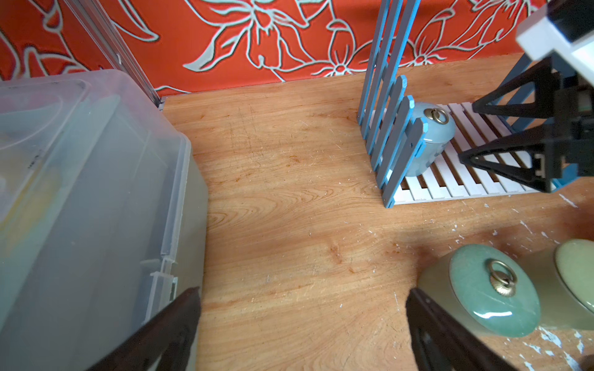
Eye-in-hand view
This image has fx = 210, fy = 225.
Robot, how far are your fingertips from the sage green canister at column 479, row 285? It measures 21.0 cm.
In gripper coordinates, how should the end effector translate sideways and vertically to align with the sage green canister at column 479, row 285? Move 17.4 cm to the right and 9.0 cm down.
